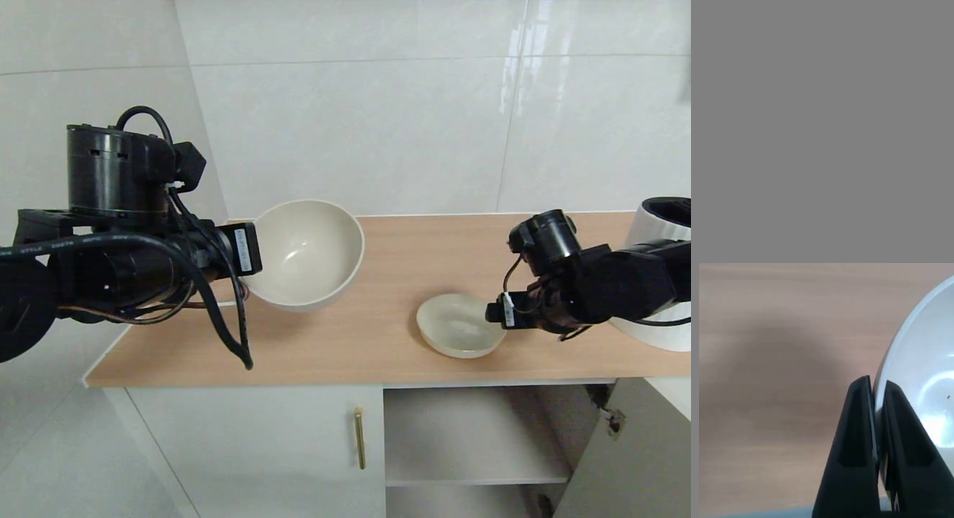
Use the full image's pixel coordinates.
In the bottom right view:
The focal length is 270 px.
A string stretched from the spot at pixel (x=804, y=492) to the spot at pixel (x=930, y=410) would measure 8.0 inches.
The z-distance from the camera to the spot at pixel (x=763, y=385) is 13.3 inches.
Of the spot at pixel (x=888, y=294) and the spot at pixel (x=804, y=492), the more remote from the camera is the spot at pixel (x=888, y=294).
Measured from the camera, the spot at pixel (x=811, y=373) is 13.8 inches away.
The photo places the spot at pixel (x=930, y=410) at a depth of 6.2 inches.
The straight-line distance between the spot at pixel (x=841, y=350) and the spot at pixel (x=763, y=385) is 4.5 inches.
